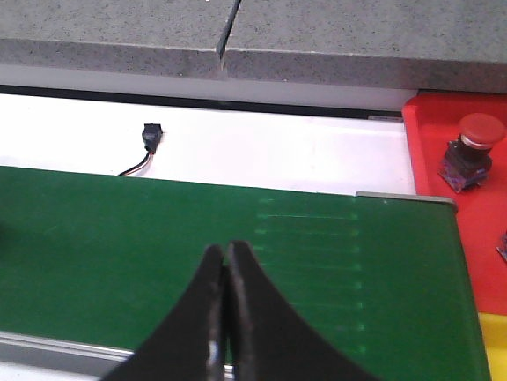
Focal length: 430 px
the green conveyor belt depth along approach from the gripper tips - 19.2 cm
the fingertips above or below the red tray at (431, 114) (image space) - Below
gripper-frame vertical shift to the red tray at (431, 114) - Down: 5.4 cm
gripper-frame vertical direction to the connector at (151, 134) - Down
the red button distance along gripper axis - 27.8 cm
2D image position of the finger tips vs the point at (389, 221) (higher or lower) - Lower
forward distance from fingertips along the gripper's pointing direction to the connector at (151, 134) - 38.5 cm
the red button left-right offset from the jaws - Right: 22.7 cm
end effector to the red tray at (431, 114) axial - 38.1 cm
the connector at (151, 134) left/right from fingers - Left: 8.9 cm
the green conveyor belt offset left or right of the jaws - Left: 11.1 cm
